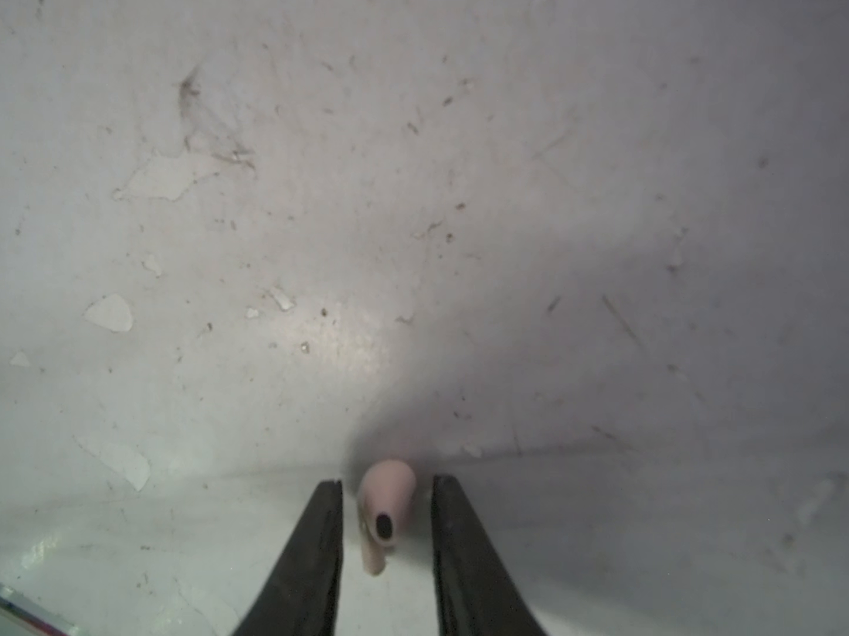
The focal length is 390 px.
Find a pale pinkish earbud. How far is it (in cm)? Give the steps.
Position in the image: (387, 485)
Opposite edges: (368, 571), (393, 459)
Apparent span = √((393 - 368)² + (571 - 459)²) = 115 px
True span ≈ 2.8 cm
Distance = focal length · true span / apparent span = 390 · 2.8 / 115 = 9.5 cm
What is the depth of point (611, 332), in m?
0.080
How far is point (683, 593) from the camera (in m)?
0.086
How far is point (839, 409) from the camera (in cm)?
7.2
